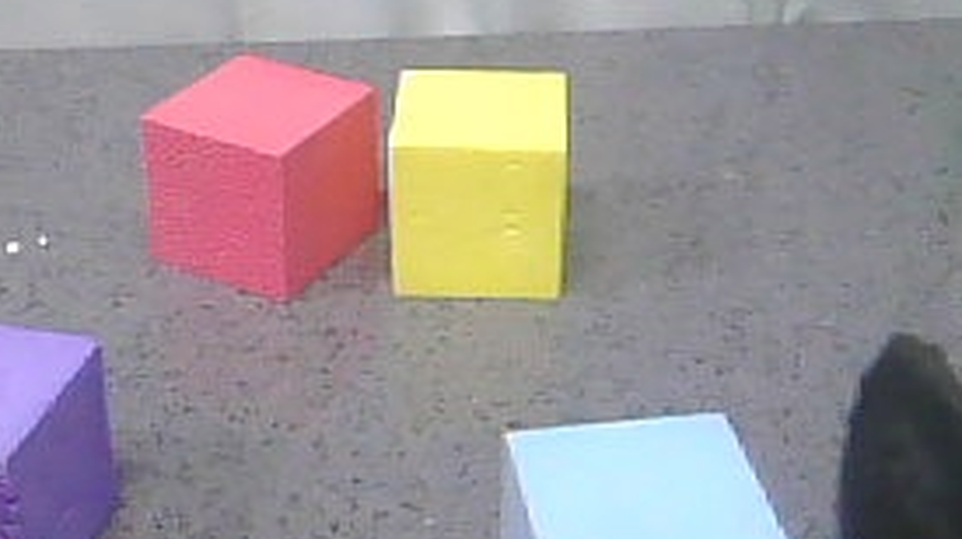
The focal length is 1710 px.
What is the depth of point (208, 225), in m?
0.609
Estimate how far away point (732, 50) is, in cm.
79.3
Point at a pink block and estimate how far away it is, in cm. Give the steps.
Position in the image: (264, 148)
Edges: (262, 61), (262, 292)
Span in the image = 292 - 61 = 231 px
Real span ≈ 8.6 cm
Depth = focal length · real span / span in the image = 1710 · 8.6 / 231 = 63.7 cm
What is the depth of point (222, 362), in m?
0.575
